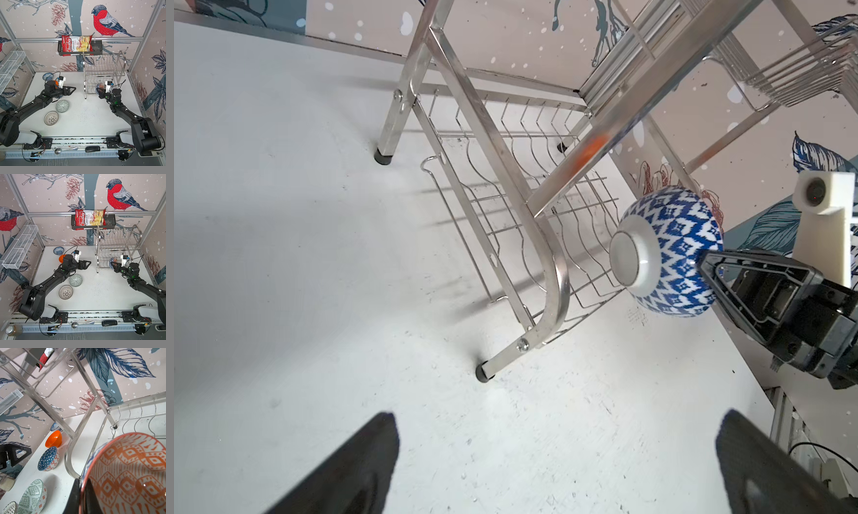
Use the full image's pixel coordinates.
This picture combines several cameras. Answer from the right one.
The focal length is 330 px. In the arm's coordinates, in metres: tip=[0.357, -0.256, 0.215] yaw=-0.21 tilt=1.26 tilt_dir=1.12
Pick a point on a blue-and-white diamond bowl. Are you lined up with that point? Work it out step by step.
Blue-and-white diamond bowl: pixel (671, 249)
Where the gripper would land, going straight down: (370, 495)
Error right in the image ≈ 0.136 m
Error up in the image ≈ 0.141 m
Image right, in the arm's axes = (cos(yaw), sin(yaw)) = (cos(-0.21), sin(-0.21)) = (0.978, -0.208)
Image up, in the arm's axes = (-sin(yaw), cos(yaw)) = (0.208, 0.978)
Move = error right × image right + error up × image up = 0.136 × (0.978, -0.208) + 0.141 × (0.208, 0.978) = (0.162, 0.110) m
Goal = tip + move = (0.357, -0.256) + (0.162, 0.110) = (0.519, -0.146) m
Length of the move = √(0.162² + 0.110²) = 0.196 m
Lined up (within 0.02 m)? 0.196 ≥ 0.02, so no
